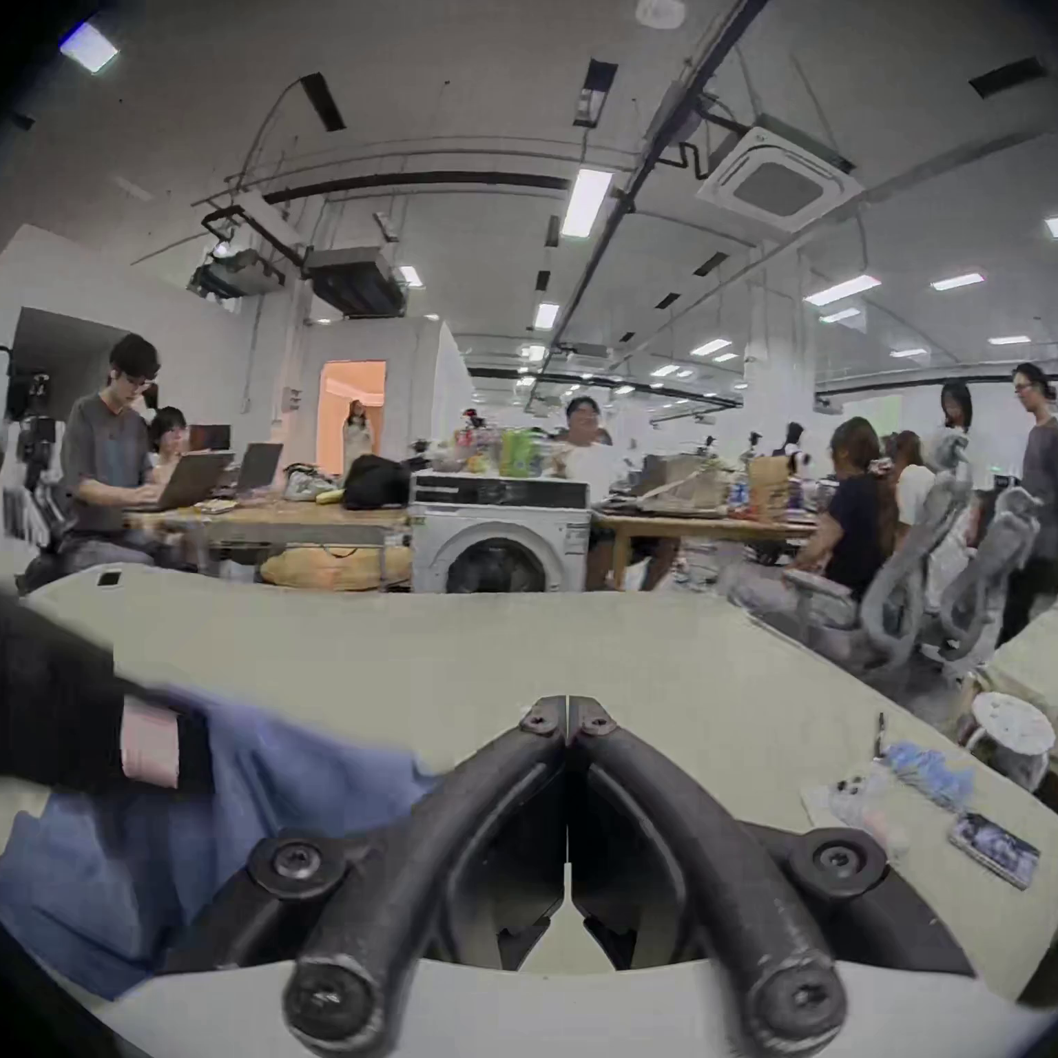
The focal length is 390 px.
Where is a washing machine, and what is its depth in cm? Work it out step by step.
Pixel: (501, 535)
Endpoints: (411, 531), (588, 535)
Size in the image = sqrt((588 - 411)^2 + (535 - 531)^2) = 177 px
Real size ≈ 57.9 cm
Distance from the camera = focal length * real size / size in the image = 390 * 57.9 / 177 = 127.6 cm
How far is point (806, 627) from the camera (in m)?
1.12
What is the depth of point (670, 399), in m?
8.00
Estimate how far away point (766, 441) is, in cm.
573.5
